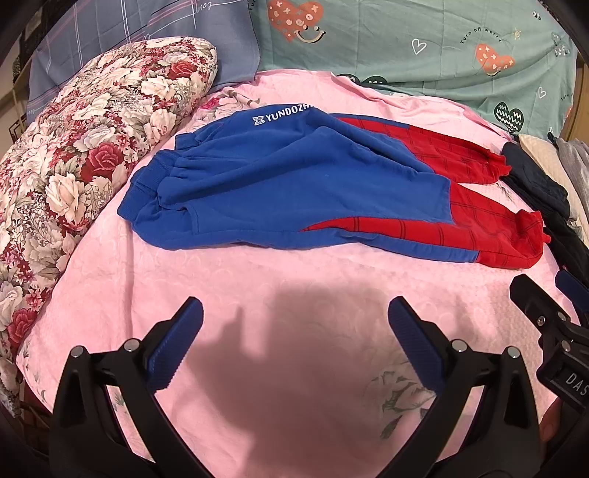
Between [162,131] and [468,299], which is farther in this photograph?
[162,131]

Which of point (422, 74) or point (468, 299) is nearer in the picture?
point (468, 299)

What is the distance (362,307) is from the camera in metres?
0.18

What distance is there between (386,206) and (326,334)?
0.16 m

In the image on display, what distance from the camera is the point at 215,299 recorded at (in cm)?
18.3

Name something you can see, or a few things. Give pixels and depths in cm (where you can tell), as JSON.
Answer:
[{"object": "floral pillow", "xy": [74, 165]}, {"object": "pink bedsheet", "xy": [294, 294], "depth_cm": 18.7}]

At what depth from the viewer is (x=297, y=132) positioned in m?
0.33

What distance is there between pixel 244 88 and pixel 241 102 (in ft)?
0.29

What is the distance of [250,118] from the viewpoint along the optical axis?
0.33 meters

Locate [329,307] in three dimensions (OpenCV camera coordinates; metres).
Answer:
(0.029, 0.060, 0.178)

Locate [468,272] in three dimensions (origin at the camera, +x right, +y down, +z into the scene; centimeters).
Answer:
(19.2, 4.2, 19.2)

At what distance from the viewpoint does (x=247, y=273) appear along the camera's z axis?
0.20 metres

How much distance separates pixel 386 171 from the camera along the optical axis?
28.5 centimetres

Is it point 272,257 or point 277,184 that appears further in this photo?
point 277,184

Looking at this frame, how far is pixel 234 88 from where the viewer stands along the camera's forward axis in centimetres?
47.6

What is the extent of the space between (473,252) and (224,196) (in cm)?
29.0

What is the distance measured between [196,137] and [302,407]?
1.178ft

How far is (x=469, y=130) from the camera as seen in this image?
0.41m
